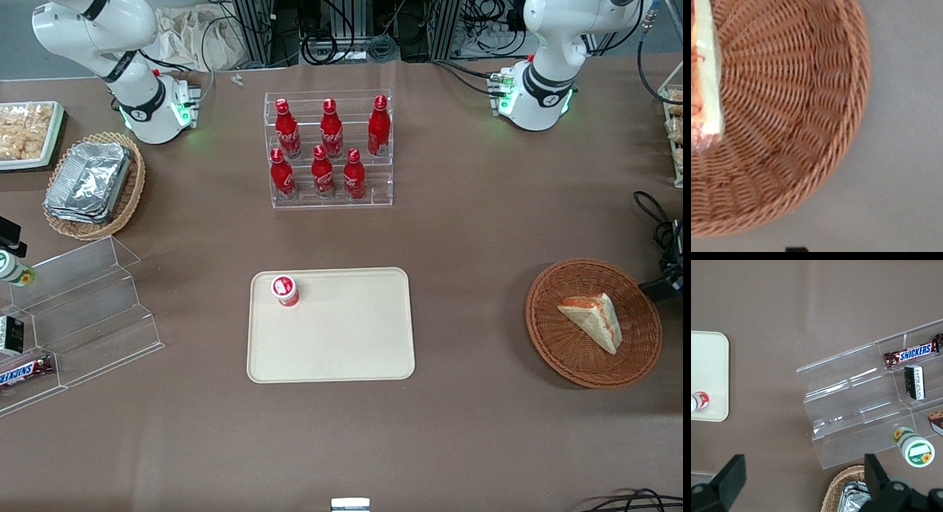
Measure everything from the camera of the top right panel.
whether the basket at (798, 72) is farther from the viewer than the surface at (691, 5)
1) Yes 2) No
1)
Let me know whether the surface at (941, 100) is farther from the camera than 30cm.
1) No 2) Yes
2)
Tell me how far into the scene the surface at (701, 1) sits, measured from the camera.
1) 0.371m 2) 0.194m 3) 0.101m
1)
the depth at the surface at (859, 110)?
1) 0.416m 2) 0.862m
1)
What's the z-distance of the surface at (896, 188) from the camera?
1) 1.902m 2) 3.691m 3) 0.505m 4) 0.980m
3)
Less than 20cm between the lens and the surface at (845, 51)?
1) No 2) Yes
1)
